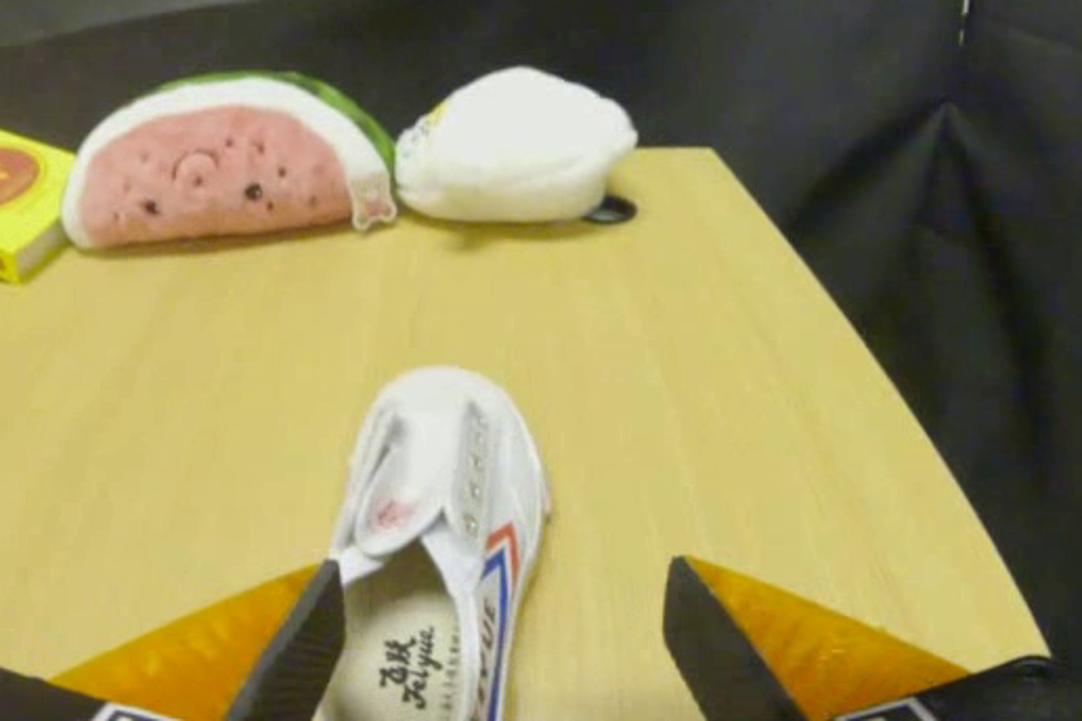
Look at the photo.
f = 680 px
Looking at this photo, which side of the white plush at (516,141) holds the watermelon-slice plush at (227,164), left or right? Answer: left
With x increasing toward the image's left edge, which of the white plush at (516,141) or the watermelon-slice plush at (227,164) has the larger x? Answer: the watermelon-slice plush
